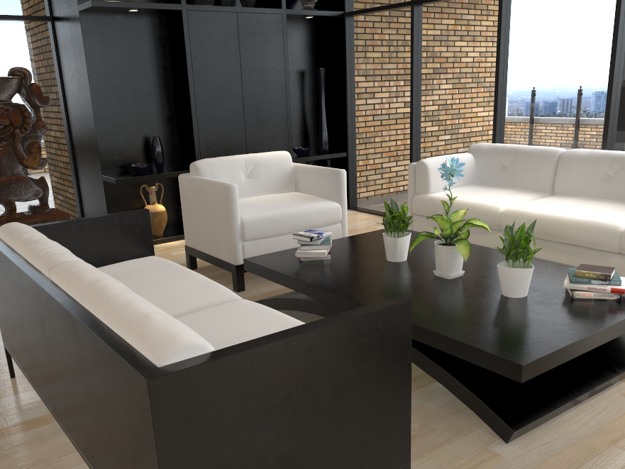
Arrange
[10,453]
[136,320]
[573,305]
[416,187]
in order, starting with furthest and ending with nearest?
[416,187]
[573,305]
[10,453]
[136,320]

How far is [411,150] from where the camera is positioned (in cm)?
616

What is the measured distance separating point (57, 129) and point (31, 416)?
13.9ft

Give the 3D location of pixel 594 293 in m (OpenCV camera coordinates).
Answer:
(1.32, 0.27, 2.89)

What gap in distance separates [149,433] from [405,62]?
5.30 meters

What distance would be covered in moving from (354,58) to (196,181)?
2905 mm

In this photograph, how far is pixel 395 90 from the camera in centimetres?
629

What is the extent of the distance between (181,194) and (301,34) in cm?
283

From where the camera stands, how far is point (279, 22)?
6217 mm

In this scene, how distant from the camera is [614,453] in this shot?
2263 mm

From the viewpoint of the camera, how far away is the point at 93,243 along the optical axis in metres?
3.24

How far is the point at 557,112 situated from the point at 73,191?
4648mm

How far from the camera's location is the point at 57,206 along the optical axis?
21.1ft

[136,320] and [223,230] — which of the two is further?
[223,230]

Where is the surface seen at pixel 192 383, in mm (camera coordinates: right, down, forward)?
(-276, 342, 1423)

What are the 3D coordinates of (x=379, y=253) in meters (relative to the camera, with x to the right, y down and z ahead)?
(0.41, 0.12, 3.84)

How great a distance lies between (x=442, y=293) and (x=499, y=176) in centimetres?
220

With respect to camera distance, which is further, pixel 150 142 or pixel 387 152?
pixel 387 152

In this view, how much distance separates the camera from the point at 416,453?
7.62ft

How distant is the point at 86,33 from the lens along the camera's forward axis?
553 centimetres

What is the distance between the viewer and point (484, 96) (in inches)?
213

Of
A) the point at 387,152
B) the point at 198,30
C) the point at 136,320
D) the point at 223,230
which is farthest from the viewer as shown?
the point at 387,152

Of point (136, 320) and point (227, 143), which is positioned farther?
point (227, 143)
